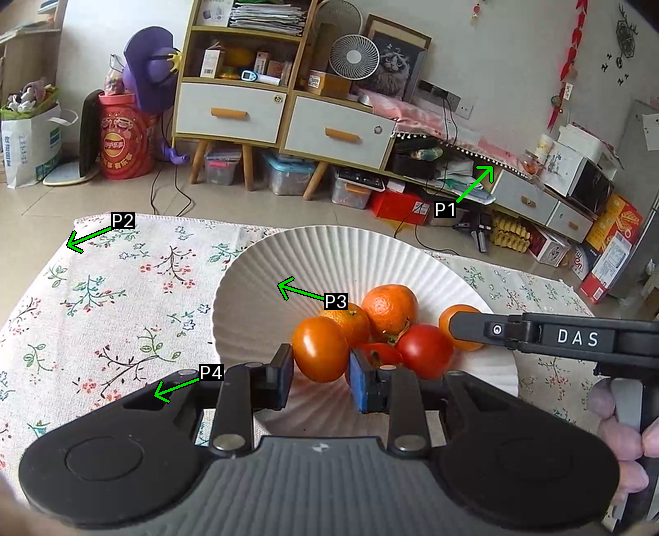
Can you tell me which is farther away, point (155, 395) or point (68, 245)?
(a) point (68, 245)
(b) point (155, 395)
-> (a)
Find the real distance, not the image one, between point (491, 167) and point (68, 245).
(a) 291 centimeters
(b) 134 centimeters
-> (b)
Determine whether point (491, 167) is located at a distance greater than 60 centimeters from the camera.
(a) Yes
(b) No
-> (a)
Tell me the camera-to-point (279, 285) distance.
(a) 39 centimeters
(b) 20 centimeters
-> (b)
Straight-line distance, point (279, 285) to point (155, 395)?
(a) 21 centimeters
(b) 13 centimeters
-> (b)
